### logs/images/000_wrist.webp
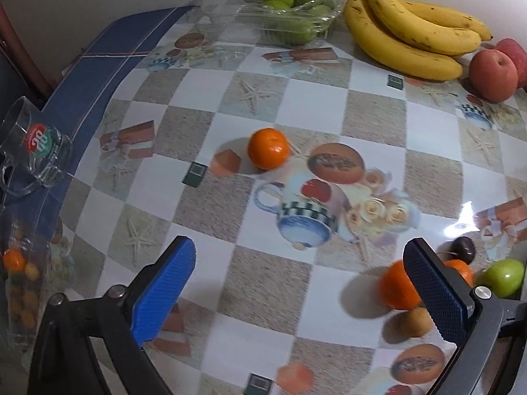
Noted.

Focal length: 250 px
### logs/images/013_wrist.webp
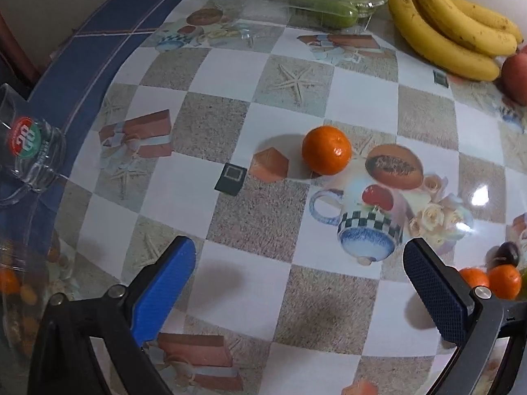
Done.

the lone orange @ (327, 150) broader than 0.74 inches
yes

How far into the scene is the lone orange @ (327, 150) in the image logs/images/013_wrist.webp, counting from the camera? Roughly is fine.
The camera is 7 inches from the lone orange @ (327, 150) in the image logs/images/013_wrist.webp.

